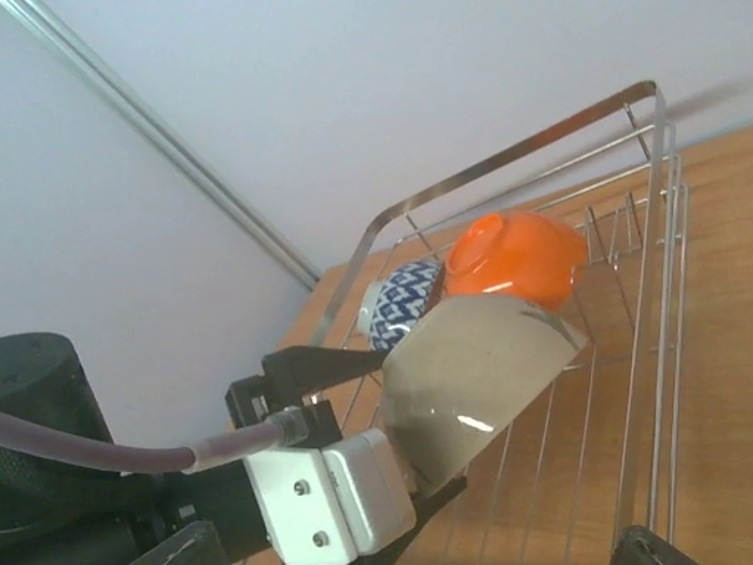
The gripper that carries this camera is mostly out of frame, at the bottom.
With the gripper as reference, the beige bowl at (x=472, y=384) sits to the right.
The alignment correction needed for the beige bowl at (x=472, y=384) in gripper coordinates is 2 centimetres right and 5 centimetres down.
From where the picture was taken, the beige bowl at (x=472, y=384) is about 26 centimetres away.
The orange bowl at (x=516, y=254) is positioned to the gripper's right.
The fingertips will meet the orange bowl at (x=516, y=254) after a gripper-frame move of 6 centimetres right, 4 centimetres down and 31 centimetres forward.
